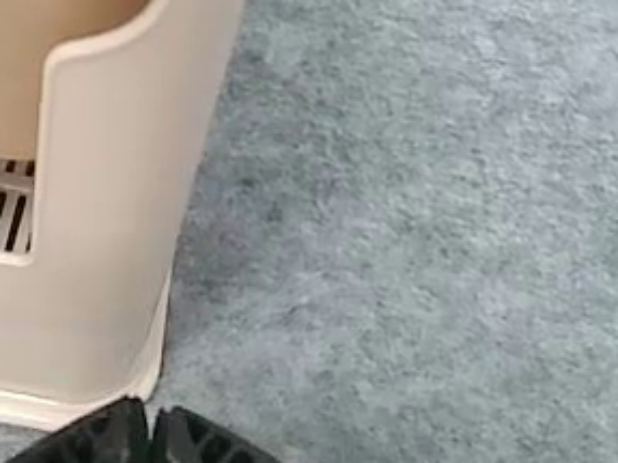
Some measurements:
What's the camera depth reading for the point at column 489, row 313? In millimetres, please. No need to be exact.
220 mm
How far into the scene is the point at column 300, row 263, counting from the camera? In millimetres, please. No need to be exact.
214 mm
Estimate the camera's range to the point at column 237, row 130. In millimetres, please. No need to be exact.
231 mm
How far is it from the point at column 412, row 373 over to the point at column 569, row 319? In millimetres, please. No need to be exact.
41 mm
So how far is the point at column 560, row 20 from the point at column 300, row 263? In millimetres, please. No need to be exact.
117 mm
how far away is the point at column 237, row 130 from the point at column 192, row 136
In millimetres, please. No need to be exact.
98 mm
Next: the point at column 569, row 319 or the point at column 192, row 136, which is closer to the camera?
the point at column 192, row 136
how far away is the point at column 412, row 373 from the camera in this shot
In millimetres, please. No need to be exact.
206 mm
